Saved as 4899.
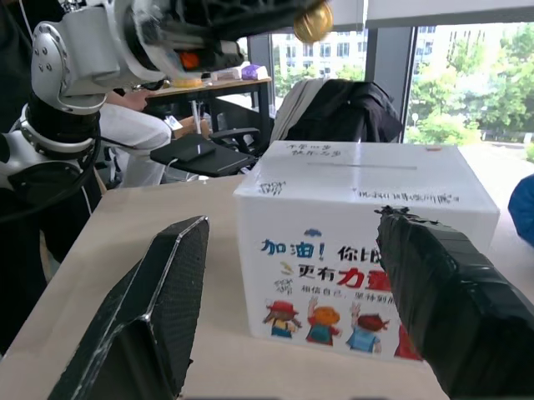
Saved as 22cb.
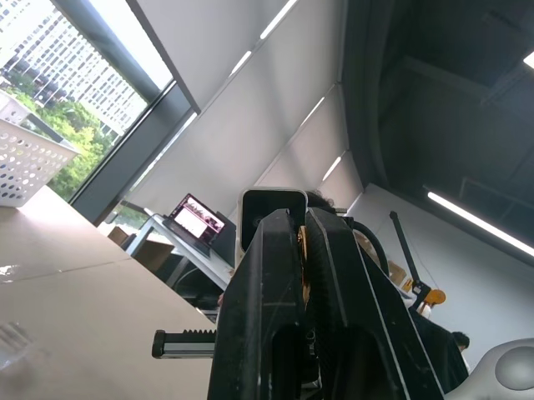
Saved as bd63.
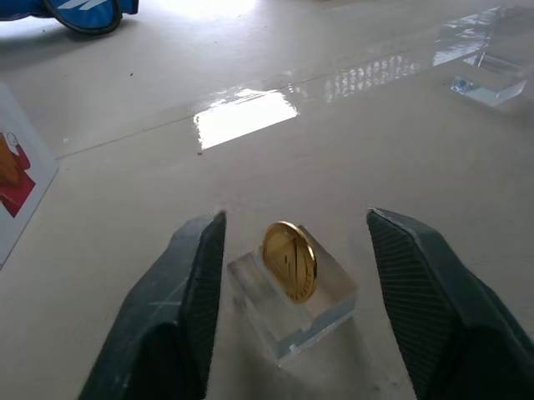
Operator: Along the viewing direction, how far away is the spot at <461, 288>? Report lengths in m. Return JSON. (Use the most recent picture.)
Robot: {"result_m": 0.06}
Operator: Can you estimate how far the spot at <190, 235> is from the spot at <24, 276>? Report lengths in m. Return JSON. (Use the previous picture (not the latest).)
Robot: {"result_m": 1.32}
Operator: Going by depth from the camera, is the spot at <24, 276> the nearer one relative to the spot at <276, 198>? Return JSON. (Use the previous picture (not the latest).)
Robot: {"result": false}
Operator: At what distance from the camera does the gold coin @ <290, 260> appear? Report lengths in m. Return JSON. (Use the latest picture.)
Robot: {"result_m": 0.10}
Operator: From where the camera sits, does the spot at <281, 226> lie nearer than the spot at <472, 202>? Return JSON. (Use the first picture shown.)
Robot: {"result": false}
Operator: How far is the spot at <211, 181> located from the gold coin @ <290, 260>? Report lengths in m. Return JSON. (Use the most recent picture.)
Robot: {"result_m": 0.09}
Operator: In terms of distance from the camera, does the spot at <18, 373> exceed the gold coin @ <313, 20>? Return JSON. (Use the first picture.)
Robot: {"result": true}
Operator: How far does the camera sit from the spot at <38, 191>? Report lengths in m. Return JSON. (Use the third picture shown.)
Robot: {"result_m": 0.18}
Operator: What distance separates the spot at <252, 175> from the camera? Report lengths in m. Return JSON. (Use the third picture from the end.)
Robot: {"result_m": 0.26}
